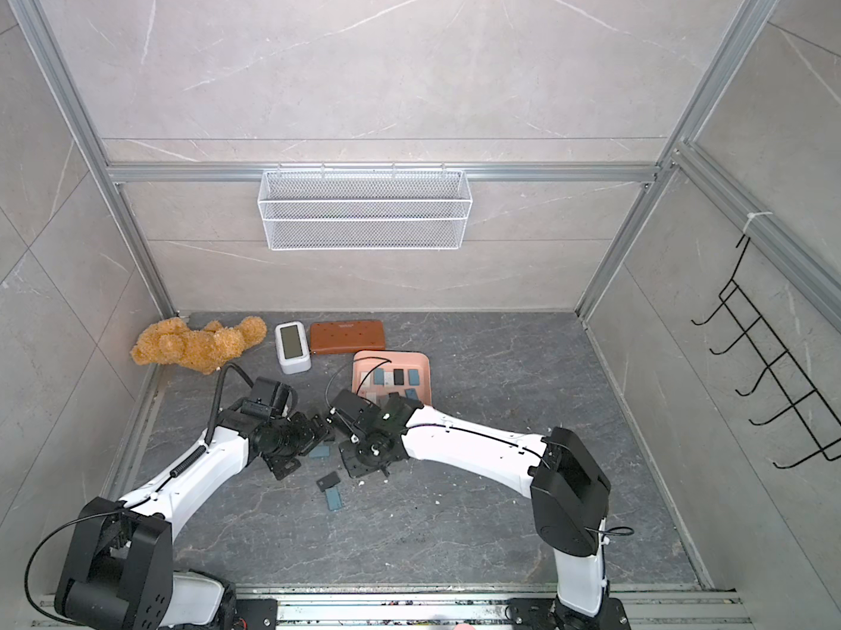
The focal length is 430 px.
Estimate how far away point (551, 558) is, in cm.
82.8
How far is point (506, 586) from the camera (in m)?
0.81
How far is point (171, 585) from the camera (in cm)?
46.0
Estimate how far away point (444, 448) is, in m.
0.56
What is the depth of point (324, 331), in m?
1.16
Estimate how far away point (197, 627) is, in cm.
68.4
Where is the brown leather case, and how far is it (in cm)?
(325, 337), 114.8 cm
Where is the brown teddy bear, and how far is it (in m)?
(207, 349), 1.007 m
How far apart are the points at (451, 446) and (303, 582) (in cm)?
45.0
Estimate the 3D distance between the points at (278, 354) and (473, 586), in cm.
66.5
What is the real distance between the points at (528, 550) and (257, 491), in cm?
55.2
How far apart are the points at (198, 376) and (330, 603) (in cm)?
61.0
